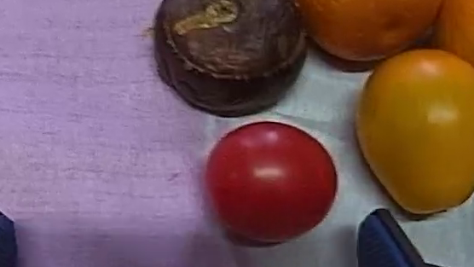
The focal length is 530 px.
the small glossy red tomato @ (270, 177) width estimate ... 2.8 cm
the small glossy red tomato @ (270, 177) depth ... 10.9 cm
